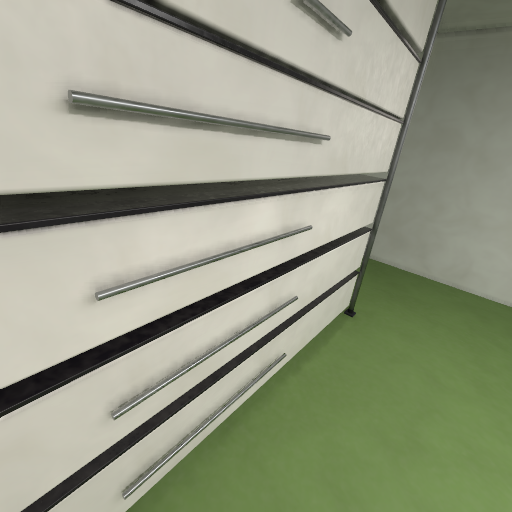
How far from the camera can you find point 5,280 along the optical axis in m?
0.581

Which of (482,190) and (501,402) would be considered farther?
(482,190)

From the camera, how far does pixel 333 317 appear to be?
260.0cm

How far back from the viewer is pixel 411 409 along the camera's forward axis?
1941 millimetres

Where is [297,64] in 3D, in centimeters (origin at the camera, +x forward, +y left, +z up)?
(104.5, -15.6, 72.0)

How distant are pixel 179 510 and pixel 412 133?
14.810 feet

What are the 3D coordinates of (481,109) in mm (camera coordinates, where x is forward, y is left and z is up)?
(3278, -2660, 1728)

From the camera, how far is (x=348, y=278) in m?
2.582

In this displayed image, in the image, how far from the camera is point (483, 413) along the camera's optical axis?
77.94 inches

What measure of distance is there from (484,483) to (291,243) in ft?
5.639

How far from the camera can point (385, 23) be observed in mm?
1455

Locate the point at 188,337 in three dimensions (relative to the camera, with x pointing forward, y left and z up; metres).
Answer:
(1.096, 0.266, -0.321)

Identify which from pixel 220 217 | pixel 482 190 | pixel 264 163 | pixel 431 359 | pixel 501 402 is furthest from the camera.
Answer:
pixel 482 190

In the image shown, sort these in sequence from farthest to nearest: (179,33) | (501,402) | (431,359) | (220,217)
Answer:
1. (431,359)
2. (501,402)
3. (220,217)
4. (179,33)

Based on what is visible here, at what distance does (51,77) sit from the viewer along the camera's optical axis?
52.9 centimetres

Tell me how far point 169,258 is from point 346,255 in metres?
1.713

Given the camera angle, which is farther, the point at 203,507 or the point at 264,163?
the point at 203,507

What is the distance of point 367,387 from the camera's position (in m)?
2.076

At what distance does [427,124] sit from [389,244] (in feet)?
5.546

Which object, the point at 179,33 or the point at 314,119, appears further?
the point at 314,119

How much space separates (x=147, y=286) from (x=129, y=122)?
18.13 inches

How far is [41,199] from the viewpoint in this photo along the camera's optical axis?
2.363 feet

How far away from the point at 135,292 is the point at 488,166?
4.223 m
